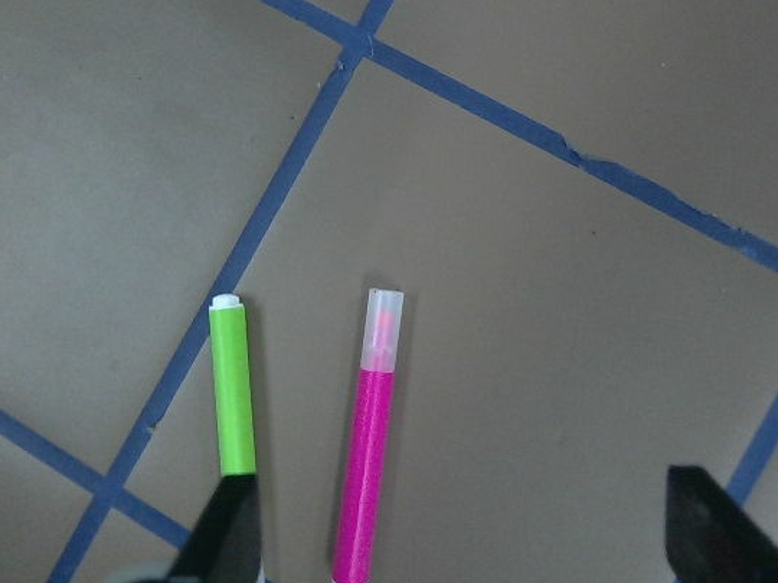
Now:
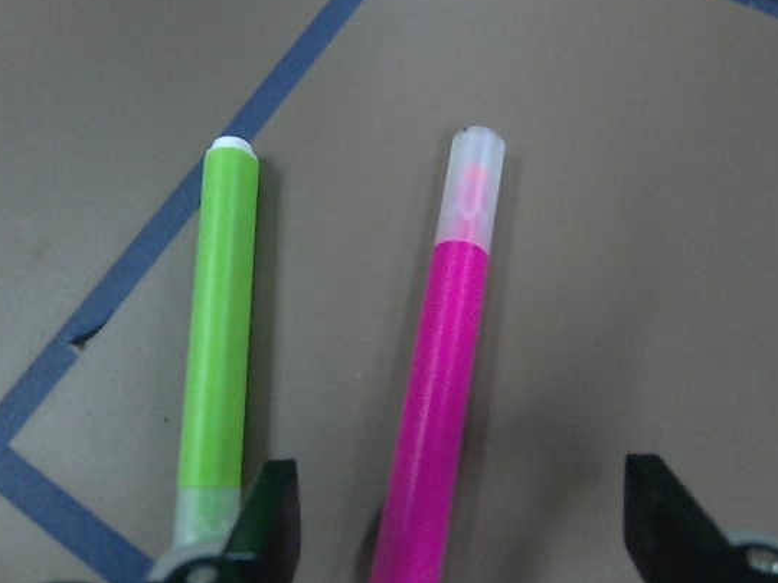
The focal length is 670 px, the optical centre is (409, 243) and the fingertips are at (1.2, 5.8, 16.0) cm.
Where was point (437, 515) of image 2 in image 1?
[368, 530]
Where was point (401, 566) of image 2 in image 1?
[351, 557]
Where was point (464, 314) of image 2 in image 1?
[379, 416]
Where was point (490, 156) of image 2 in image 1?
[392, 307]
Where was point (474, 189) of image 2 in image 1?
[382, 332]
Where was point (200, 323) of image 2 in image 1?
[222, 423]
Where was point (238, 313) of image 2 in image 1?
[244, 416]
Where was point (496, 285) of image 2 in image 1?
[401, 387]
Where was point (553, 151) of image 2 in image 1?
[438, 290]
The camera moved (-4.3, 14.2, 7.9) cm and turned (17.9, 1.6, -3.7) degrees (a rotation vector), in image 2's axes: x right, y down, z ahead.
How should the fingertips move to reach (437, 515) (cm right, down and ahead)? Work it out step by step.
Match in image 1: (368, 530)
Lens distortion: small
Corrected for the turn = (368, 530) rotated by (-17.9, -1.6, 3.7) degrees = (308, 823)
Disparity in y = 823 - 515 = 308 px
Pixels from centre = 823 - 243 = 580 px
Depth = (focal length * move down - pixels from centre * move ahead) / disparity = (670 * 14.2 - 580 * 7.9) / 308 = (9514 - 4582) / 308 = 4932 / 308 = 16.0 cm
Right of the camera = (x - centre x) * depth / focal length = (437 - 409) * 16.0 / 670 = 0.7 cm
Down from the camera = (y - centre y) * depth / focal length = (515 - 243) * 16.0 / 670 = 6.5 cm
Offset = (right, down, depth) - fingertips = (0.7, 6.5, 16.0) - (1.2, 5.8, 16.0) = (-0.5, 0.7, 0.0) cm
If I closed now, would that point be between the fingertips? yes
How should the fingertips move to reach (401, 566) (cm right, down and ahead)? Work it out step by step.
Match in image 1: (351, 557)
Lens distortion: small
Corrected for the turn = (351, 557) rotated by (-17.9, -1.6, 3.7) degrees = (283, 863)
Disparity in y = 863 - 566 = 297 px
Pixels from centre = 863 - 243 = 620 px
Depth = (focal length * move down - pixels from centre * move ahead) / disparity = (670 * 14.2 - 620 * 7.9) / 297 = (9514 - 4898) / 297 = 4616 / 297 = 15.5 cm
Right of the camera = (x - centre x) * depth / focal length = (401 - 409) * 15.5 / 670 = -0.2 cm
Down from the camera = (y - centre y) * depth / focal length = (566 - 243) * 15.5 / 670 = 7.5 cm
Offset = (right, down, depth) - fingertips = (-0.2, 7.5, 15.5) - (1.2, 5.8, 16.0) = (-1.4, 1.7, -0.5) cm
If I closed now, would that point be between the fingertips? maybe
